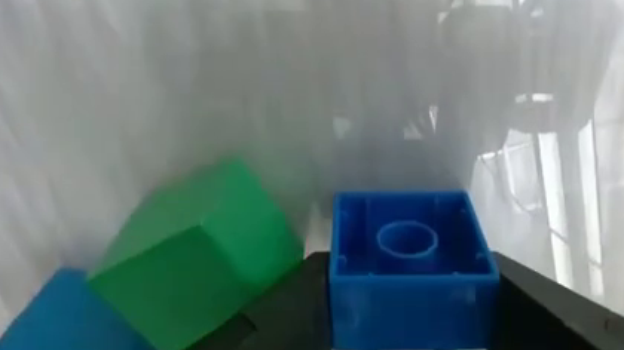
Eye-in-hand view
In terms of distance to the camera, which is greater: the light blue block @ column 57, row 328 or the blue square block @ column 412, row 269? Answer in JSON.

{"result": "light blue block"}

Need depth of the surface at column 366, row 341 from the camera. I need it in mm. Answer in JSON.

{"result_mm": 91}

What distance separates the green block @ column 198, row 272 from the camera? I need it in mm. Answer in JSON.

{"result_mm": 96}

